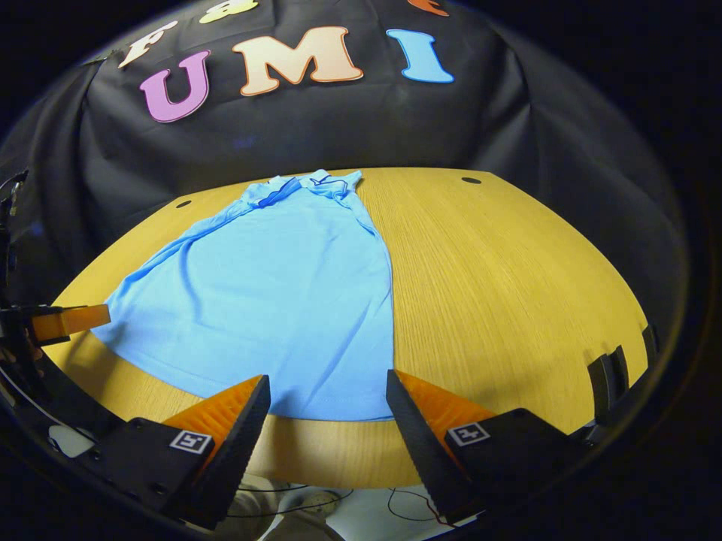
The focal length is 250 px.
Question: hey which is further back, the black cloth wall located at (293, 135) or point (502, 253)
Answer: the black cloth wall located at (293, 135)

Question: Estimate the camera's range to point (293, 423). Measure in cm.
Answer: 13.4 centimeters

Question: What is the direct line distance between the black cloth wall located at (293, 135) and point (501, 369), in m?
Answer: 0.751 meters

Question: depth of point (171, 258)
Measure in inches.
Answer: 12.2 inches

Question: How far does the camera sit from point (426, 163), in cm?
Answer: 68.3 centimeters

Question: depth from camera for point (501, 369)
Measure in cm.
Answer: 15.8 centimeters

